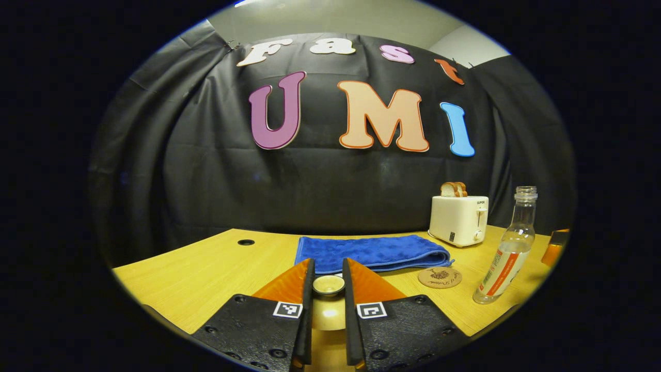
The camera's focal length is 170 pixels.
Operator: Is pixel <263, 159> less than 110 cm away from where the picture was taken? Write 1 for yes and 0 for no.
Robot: 1
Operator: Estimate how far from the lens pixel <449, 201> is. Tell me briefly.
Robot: The depth of pixel <449, 201> is 39.5 cm.
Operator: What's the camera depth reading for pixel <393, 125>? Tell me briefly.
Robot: Pixel <393, 125> sits 50.6 cm from the camera.
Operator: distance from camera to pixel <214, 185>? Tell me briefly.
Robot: In camera coordinates, pixel <214, 185> has a depth of 52.1 cm.
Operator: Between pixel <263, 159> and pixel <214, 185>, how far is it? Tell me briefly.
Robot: Taking depth into account, pixel <214, 185> and pixel <263, 159> are 23.2 cm apart.
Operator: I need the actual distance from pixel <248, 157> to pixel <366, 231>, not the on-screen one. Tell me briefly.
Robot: The segment joining pixel <248, 157> and pixel <366, 231> has a length of 52.8 cm.
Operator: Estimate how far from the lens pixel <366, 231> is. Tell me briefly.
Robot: Along the camera's viewing axis, pixel <366, 231> is 56.3 cm out.
